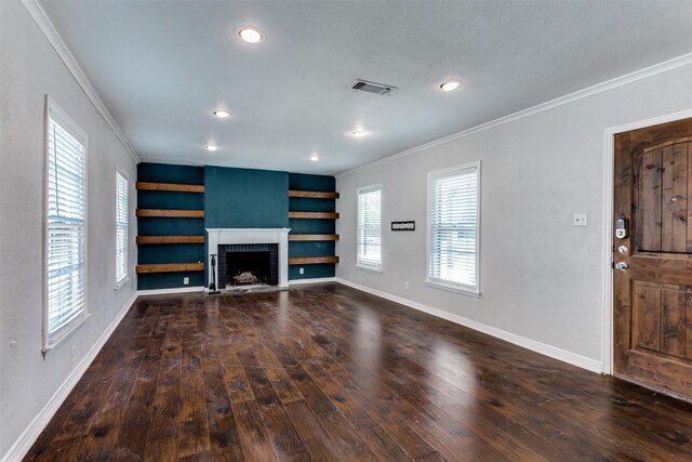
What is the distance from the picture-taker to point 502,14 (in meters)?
2.11

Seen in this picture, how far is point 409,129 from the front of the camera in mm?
4488

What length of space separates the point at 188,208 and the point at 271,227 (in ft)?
5.47

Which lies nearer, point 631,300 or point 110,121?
point 631,300

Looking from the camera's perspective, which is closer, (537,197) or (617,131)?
(617,131)

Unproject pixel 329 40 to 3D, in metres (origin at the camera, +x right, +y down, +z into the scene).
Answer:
(-0.11, -1.29, 2.40)

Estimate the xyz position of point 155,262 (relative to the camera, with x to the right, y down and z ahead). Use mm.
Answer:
(-3652, 600, 6812)

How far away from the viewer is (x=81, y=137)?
3006 mm

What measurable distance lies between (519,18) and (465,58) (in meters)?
0.52

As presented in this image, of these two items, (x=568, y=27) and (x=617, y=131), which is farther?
(x=617, y=131)

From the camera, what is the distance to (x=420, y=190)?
217 inches

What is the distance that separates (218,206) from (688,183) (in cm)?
673

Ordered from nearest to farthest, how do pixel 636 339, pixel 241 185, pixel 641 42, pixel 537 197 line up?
pixel 641 42 < pixel 636 339 < pixel 537 197 < pixel 241 185

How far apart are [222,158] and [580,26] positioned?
5552mm

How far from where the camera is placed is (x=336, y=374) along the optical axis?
121 inches

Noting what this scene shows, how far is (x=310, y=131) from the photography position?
4602 millimetres

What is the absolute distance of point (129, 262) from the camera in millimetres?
5691

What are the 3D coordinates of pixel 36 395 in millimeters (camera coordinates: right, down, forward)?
(-1881, 998, 2162)

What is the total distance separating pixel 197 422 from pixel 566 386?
2.79 meters

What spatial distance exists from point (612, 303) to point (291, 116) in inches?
142

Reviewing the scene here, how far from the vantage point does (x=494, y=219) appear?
4.23 m

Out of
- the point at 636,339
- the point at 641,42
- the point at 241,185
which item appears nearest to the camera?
the point at 641,42

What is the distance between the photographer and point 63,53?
2504 millimetres
